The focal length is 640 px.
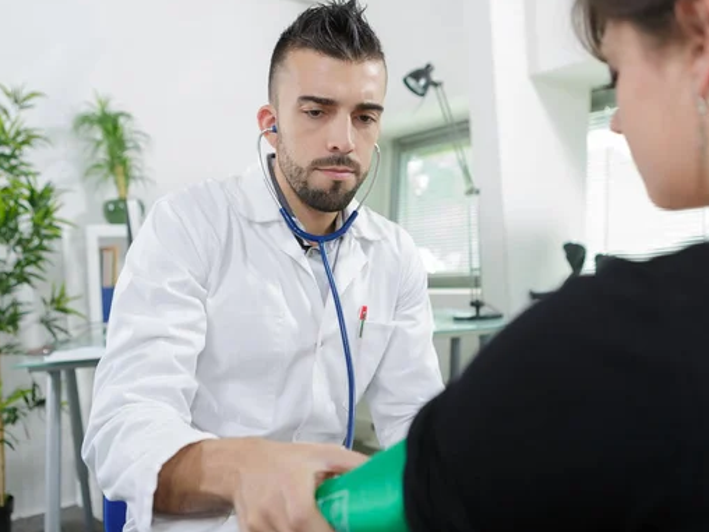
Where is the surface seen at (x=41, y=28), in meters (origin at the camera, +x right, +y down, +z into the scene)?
(-1.53, -1.16, 3.08)

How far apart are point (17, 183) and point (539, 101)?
2319mm

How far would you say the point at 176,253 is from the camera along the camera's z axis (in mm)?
1055

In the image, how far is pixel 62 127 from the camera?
3.12 meters

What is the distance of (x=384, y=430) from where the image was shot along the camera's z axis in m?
1.28

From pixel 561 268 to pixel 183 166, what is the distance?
6.74 feet

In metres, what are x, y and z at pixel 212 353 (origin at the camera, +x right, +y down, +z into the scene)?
(-0.24, 0.15, 1.10)

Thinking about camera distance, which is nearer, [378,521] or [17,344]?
[378,521]

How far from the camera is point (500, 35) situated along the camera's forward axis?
2.89m

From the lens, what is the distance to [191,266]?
108 centimetres

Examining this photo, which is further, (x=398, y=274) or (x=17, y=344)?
(x=17, y=344)

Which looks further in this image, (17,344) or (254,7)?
(254,7)

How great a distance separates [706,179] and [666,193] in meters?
0.04

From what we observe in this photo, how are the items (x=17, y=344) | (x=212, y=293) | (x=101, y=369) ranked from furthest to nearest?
(x=17, y=344)
(x=212, y=293)
(x=101, y=369)

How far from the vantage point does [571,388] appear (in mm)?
351

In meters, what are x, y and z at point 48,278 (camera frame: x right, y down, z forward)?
(-1.48, 0.06, 3.07)

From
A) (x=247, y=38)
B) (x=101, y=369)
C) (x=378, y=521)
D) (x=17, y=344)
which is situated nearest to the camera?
(x=378, y=521)

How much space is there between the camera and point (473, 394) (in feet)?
1.24

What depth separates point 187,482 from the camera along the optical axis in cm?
70

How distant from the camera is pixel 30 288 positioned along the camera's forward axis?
300 cm

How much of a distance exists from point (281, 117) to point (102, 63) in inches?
92.7

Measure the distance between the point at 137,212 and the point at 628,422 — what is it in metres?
1.96

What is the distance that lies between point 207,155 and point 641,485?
11.6ft
